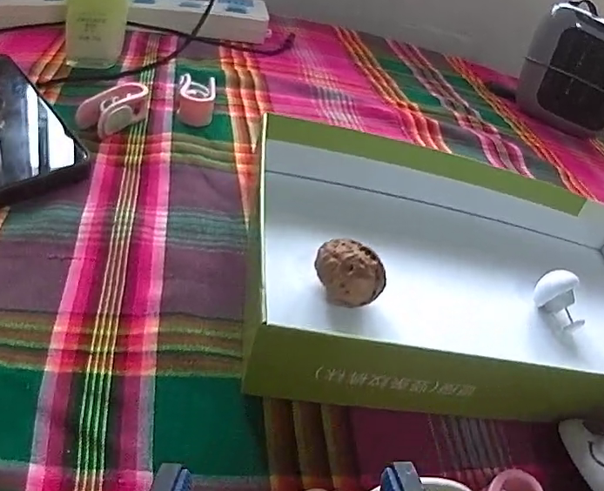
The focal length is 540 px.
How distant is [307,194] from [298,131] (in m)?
0.033

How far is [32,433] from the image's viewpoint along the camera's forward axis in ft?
0.475

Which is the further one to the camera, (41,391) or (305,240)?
(305,240)

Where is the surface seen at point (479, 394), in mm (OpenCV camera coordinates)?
(65, 52, 181)

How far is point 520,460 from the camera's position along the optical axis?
0.183 metres

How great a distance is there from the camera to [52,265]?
201 millimetres

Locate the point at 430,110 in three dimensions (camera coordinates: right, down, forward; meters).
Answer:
(0.106, -0.115, 0.431)

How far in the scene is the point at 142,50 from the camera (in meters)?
0.402

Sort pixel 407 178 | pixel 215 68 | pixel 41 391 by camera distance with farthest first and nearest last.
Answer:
1. pixel 215 68
2. pixel 407 178
3. pixel 41 391

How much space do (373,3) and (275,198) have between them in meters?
0.492

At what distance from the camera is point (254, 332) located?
15.9 centimetres

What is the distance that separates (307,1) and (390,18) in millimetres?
113

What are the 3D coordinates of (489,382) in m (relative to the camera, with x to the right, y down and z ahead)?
(0.067, 0.047, 0.177)

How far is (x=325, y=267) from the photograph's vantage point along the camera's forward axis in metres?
0.209

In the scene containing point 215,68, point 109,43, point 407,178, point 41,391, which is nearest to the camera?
point 41,391

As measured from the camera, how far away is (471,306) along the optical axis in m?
0.243

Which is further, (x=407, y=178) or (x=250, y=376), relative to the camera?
(x=407, y=178)

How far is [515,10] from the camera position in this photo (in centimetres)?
67.2

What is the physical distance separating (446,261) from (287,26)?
0.374 meters

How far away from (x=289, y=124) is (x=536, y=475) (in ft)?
0.654

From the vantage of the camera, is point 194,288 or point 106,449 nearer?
point 106,449

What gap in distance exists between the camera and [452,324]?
9.05 inches
